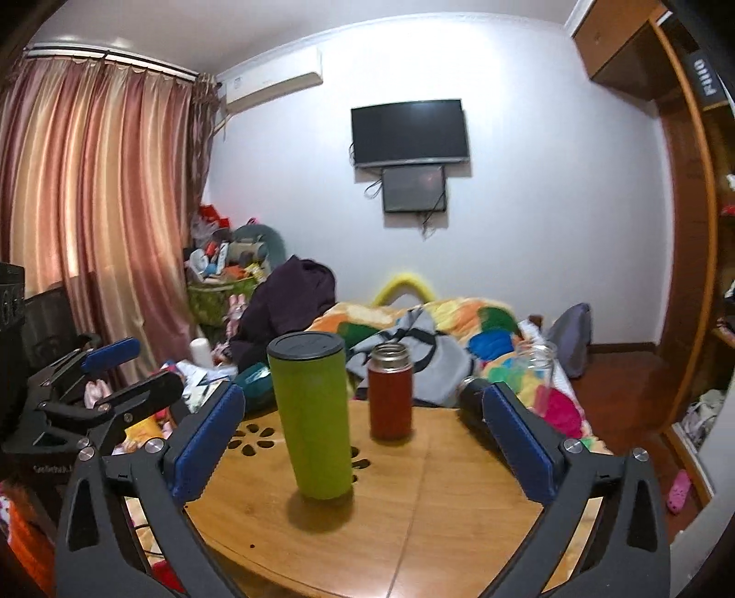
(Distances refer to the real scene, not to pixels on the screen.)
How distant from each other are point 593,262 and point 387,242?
1485mm

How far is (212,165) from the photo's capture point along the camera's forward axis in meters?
2.06

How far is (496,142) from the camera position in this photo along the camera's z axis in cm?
144.4

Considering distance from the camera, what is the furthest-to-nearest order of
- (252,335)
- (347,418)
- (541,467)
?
1. (252,335)
2. (347,418)
3. (541,467)

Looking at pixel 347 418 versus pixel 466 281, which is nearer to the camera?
pixel 347 418

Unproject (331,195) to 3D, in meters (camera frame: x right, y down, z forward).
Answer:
(-0.201, -0.762, 1.869)

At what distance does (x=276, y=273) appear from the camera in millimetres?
1154

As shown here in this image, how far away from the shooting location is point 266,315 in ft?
3.66

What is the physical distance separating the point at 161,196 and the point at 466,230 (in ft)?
7.06

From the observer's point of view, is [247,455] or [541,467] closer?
[541,467]

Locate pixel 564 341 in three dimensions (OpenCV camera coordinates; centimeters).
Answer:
(126.7, 22.1, 142.3)

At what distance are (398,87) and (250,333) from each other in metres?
1.79

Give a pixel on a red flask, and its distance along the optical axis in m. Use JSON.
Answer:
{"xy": [390, 391], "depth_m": 0.340}

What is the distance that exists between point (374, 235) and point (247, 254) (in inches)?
35.34

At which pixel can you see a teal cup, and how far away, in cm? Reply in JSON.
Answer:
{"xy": [254, 377], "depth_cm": 42.5}

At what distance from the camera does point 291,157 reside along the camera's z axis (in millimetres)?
1861

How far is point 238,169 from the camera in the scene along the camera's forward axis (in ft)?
6.57

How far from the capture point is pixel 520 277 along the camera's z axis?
5.414 ft

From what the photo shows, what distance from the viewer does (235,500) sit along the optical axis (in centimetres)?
24.2
